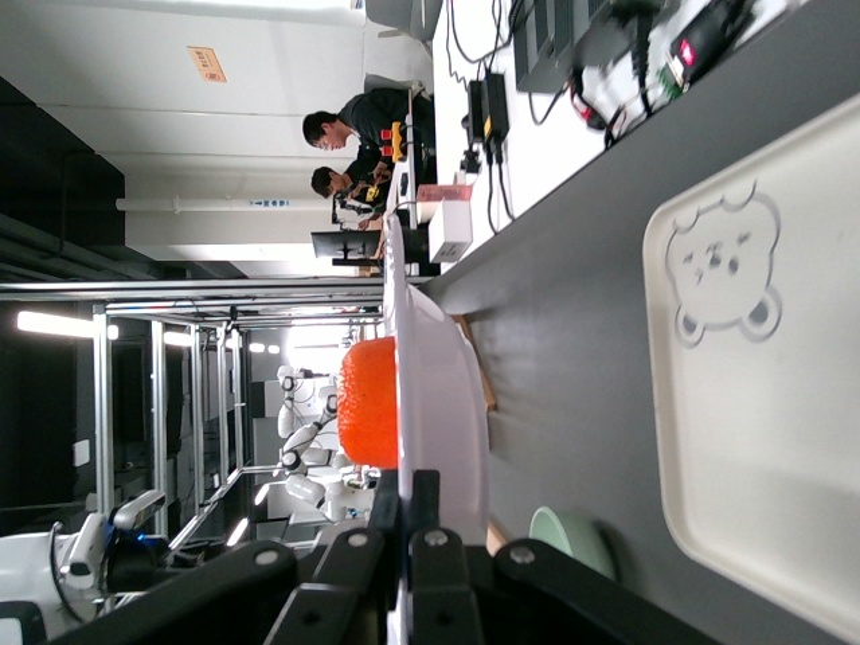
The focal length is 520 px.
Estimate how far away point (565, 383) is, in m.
0.634
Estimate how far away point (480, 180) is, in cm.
104.0
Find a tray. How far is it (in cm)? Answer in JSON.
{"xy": [780, 402], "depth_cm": 31.2}
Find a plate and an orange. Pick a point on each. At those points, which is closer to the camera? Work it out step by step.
Plate: at (437, 390), depth ≈ 18.1 cm
Orange: at (366, 402), depth ≈ 21.8 cm
Compare the depths: 18.1 < 21.8
Closer to the camera: plate
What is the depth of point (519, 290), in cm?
79.3
